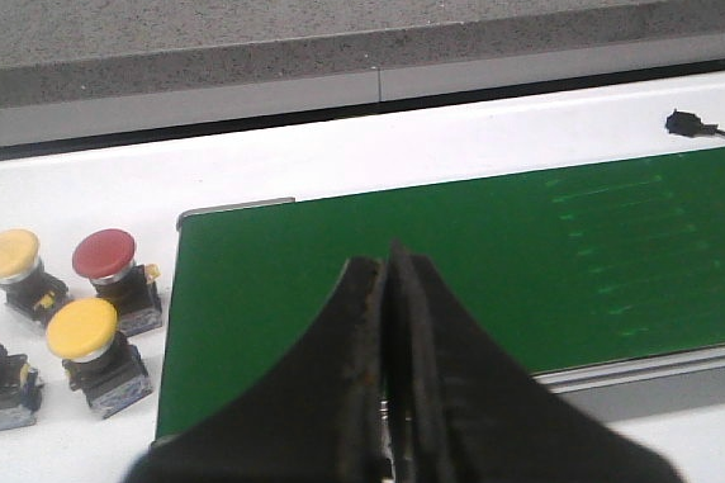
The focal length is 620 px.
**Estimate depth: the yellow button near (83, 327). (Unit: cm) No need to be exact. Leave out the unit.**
35

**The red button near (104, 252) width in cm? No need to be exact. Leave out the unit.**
4

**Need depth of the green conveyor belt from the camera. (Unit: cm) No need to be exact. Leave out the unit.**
38

